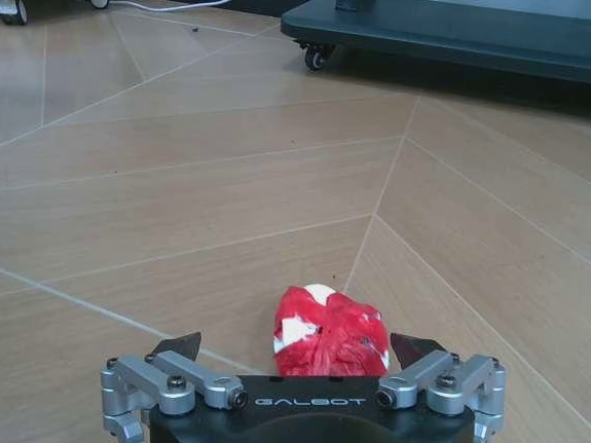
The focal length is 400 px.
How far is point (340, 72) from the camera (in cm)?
72.7
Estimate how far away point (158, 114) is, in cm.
52.8
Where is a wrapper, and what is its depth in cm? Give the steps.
Position in the image: (328, 332)
Edges: (273, 330), (386, 330)
Span in the image = 386 - 273 = 113 px
Physical span ≈ 6.5 cm
Distance from the camera = focal length · physical span / span in the image = 400 · 6.5 / 113 = 23.0 cm
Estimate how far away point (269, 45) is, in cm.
84.9
